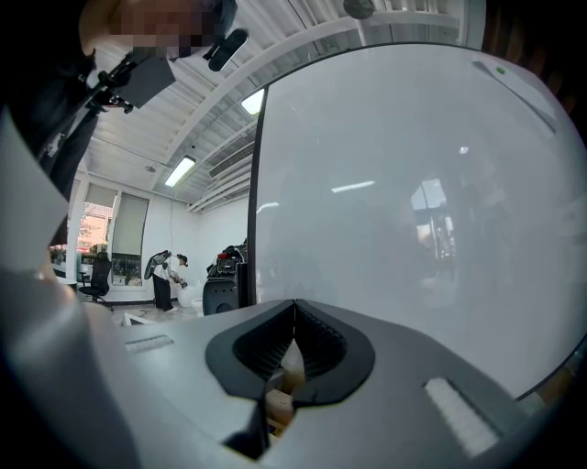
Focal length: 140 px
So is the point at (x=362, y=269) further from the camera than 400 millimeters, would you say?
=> No
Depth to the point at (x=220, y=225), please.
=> 3335 millimeters
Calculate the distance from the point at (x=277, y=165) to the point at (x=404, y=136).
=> 215 millimeters
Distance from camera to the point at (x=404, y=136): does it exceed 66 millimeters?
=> Yes
